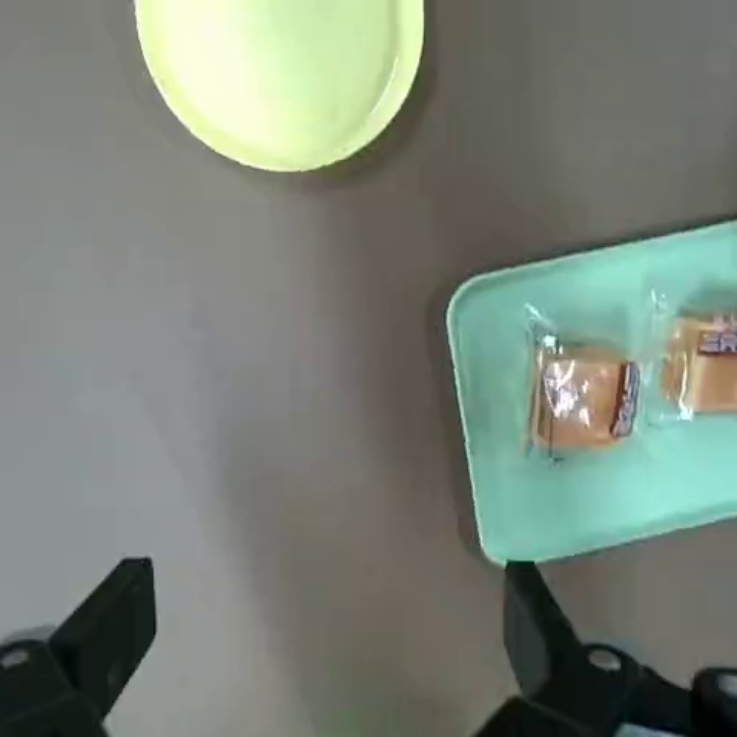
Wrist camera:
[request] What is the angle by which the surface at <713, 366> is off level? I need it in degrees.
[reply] 5
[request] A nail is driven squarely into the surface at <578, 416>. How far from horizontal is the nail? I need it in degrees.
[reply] 75
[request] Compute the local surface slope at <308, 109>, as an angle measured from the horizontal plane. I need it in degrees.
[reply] 3
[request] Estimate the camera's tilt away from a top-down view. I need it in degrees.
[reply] 17
